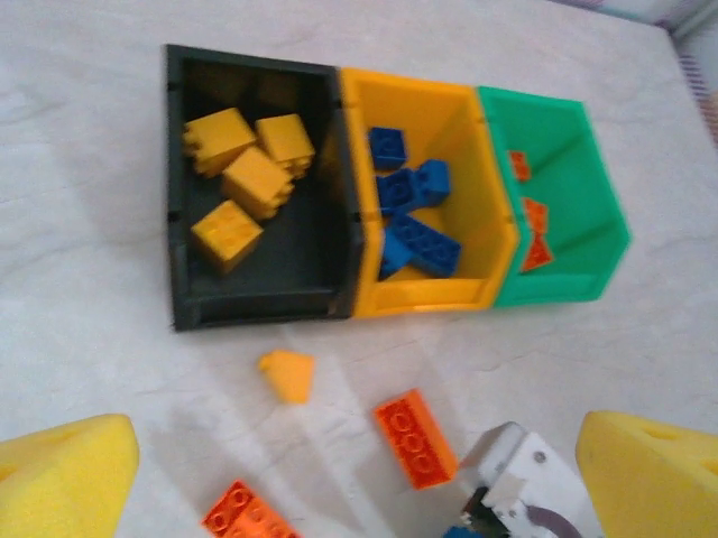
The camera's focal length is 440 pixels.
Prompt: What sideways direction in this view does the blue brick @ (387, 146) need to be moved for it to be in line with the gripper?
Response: left

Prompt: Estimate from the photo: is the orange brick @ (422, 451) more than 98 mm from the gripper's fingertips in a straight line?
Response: yes

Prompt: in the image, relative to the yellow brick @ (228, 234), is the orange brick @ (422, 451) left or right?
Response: right

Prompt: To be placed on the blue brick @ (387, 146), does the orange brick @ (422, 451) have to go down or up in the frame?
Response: up

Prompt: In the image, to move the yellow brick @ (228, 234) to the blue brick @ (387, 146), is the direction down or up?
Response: up

